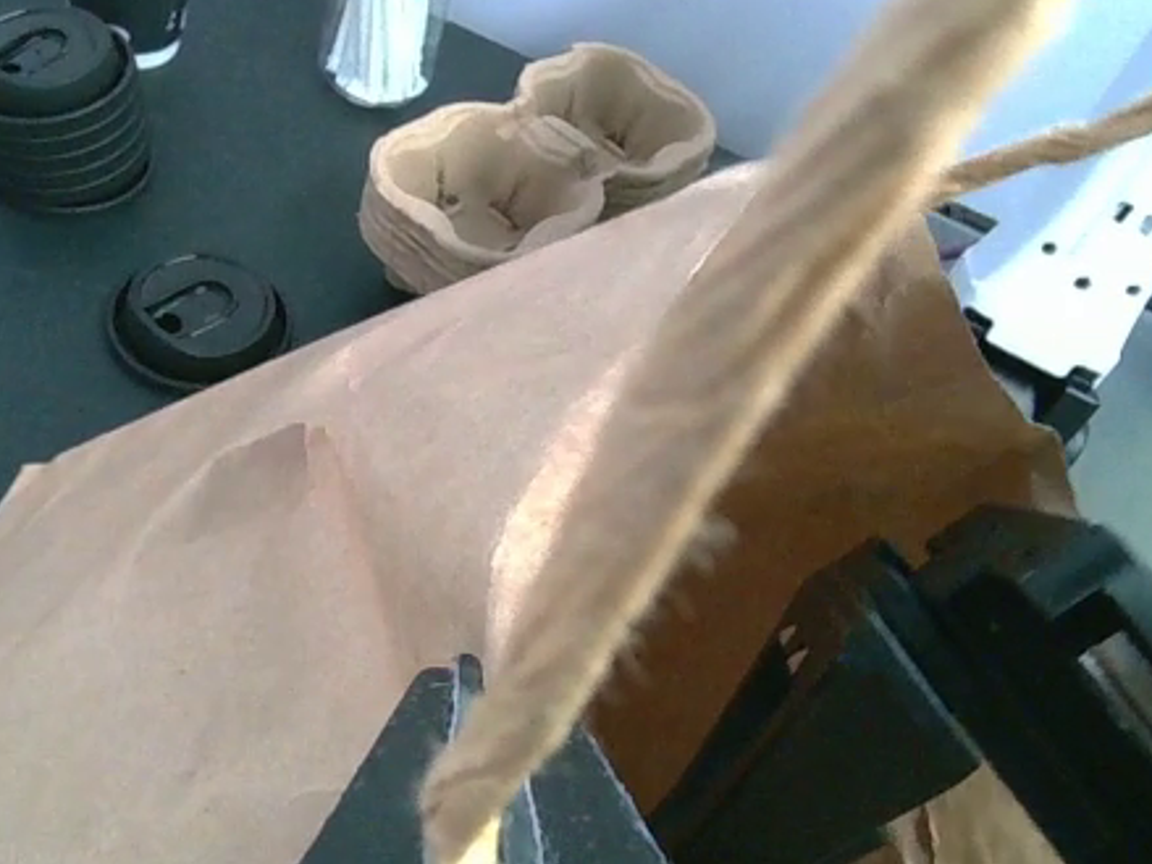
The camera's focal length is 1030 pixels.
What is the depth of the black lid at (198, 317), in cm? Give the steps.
True size ≈ 8.1 cm
Edge pixels: (119, 353), (272, 285)
Size in the image = √((272 - 119)² + (353 - 285)²) = 167 px
Distance = focal length × true size / size in the image = 1030 × 8.1 / 167 = 50.0 cm
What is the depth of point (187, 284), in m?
0.506
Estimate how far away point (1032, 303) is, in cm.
40.5
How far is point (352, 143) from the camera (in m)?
0.633
